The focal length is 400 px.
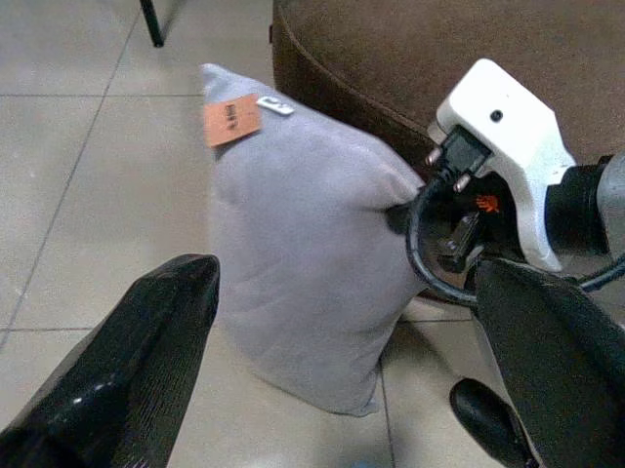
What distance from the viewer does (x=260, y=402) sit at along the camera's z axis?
534mm

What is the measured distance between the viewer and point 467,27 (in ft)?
1.174

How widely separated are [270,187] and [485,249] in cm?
17.1

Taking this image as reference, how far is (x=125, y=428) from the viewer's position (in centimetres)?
5.9

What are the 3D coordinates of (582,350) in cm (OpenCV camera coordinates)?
(4.3, 1.9, 6.4)

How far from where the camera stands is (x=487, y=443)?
1.722 feet

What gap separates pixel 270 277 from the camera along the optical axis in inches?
13.71

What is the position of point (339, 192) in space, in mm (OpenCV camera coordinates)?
(17, -32, 299)

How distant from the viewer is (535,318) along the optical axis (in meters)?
0.077

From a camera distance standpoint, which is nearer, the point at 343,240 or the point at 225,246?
the point at 343,240

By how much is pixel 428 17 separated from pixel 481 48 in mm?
63

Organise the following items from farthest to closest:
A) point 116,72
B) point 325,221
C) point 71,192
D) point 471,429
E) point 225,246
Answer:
point 116,72
point 71,192
point 471,429
point 225,246
point 325,221

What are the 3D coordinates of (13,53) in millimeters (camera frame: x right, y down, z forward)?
(-696, -416, 900)

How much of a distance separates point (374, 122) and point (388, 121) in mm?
17

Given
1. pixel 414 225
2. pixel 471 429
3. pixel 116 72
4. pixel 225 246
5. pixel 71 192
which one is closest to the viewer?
pixel 414 225

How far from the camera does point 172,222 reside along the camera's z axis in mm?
674

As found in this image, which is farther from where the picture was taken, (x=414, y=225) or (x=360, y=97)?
(x=360, y=97)

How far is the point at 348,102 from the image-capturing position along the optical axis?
385 millimetres

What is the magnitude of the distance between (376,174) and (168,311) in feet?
0.776

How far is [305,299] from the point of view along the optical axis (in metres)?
0.347

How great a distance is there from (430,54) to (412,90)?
39 mm

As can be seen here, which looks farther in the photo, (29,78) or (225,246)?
(29,78)

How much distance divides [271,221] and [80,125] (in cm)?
67.9
